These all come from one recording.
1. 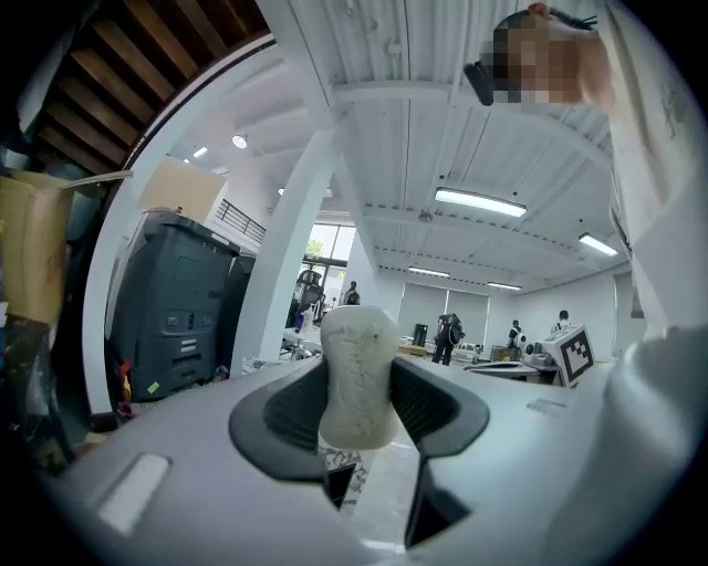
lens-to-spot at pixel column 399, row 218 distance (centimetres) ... 261
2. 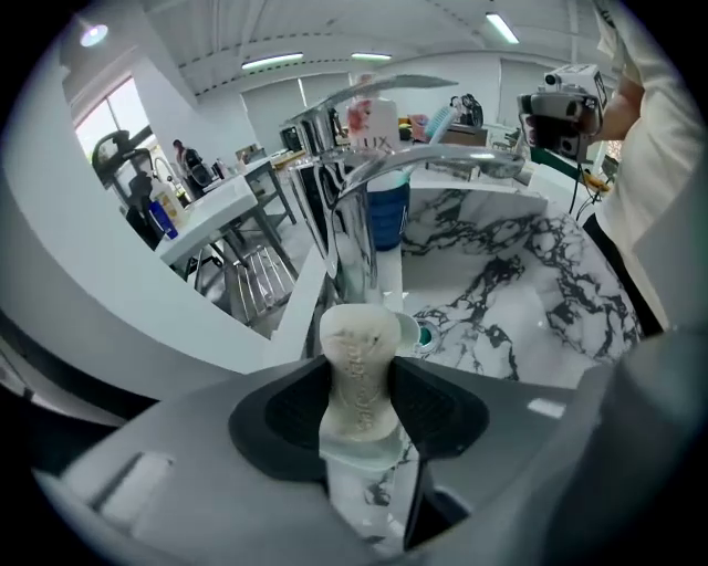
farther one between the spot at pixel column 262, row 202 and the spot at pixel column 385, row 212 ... spot at pixel column 262, row 202
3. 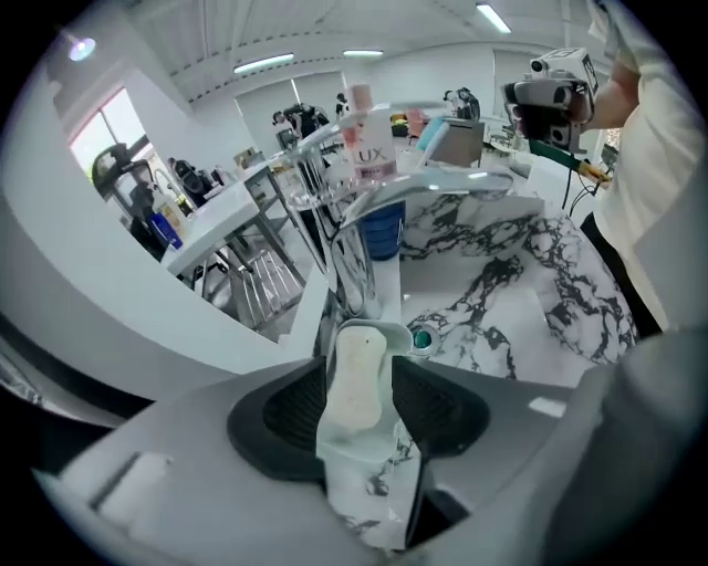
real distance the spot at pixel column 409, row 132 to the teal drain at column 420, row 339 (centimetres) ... 515
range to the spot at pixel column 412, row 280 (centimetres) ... 37
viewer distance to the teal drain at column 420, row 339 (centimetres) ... 29
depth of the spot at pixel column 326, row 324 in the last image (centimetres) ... 18
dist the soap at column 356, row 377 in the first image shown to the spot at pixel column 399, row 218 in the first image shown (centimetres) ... 284
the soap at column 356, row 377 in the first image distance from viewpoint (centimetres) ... 9
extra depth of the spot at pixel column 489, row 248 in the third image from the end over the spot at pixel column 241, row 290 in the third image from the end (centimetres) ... 180
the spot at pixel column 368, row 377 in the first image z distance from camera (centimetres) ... 9
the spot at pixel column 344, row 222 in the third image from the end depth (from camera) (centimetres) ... 671
